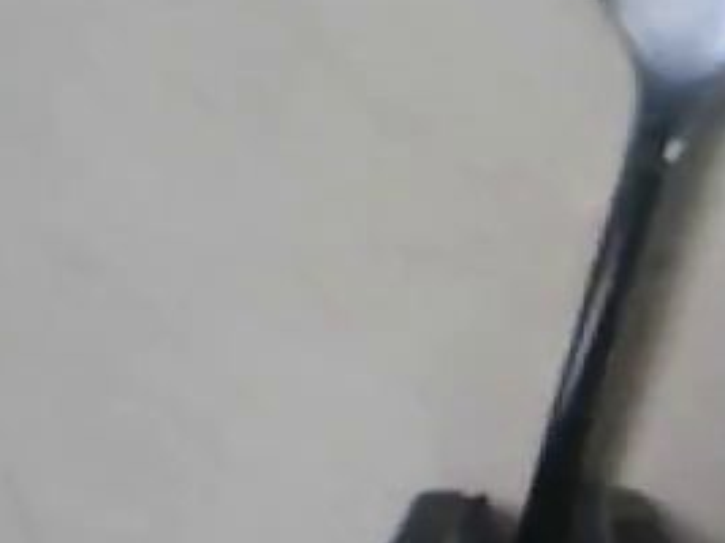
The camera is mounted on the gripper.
How far into the scene is point [205, 338], counting from the camera, in metres? Just the number. -> 0.119
How far does the camera sit from point [196, 357], in metres? Just the number. -> 0.120
What's the depth to point [305, 528], in metres? Just the number. -> 0.123
Roughly how far is point [69, 128] from point [658, 237] in the actual scene, in metres? Just the number. -> 0.050
